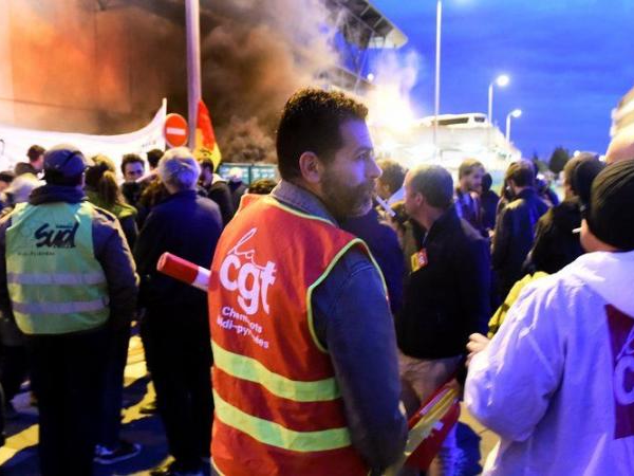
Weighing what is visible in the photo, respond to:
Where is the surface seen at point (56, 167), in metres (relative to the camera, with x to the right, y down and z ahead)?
(-1.36, -0.37, 3.04)

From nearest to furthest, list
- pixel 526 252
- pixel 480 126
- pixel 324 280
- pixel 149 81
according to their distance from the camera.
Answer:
pixel 324 280, pixel 526 252, pixel 149 81, pixel 480 126

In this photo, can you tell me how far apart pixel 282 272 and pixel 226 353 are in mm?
355

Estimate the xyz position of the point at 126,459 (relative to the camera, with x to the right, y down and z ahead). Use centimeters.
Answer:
(-129, 150, 396)

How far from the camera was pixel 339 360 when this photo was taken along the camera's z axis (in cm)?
143

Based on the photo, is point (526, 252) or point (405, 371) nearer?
point (405, 371)

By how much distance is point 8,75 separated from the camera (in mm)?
11060

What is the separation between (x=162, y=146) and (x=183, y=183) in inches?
245

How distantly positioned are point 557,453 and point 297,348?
29.0 inches

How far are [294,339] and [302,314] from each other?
76 millimetres

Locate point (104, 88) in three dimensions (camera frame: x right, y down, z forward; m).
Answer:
(-5.24, -3.68, 14.37)

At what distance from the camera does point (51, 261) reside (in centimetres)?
307

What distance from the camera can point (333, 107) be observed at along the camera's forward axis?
160cm

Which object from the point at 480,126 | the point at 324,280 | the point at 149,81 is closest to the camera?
the point at 324,280

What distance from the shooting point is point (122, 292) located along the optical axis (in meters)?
3.25

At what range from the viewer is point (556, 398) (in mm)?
1553

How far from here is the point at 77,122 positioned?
43.9ft

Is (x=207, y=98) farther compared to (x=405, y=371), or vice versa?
(x=207, y=98)

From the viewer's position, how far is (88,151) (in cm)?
805

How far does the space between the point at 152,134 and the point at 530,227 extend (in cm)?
630

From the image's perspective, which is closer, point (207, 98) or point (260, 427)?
point (260, 427)

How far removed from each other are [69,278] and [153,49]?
15067 millimetres

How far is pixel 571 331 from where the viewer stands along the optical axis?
4.86 feet
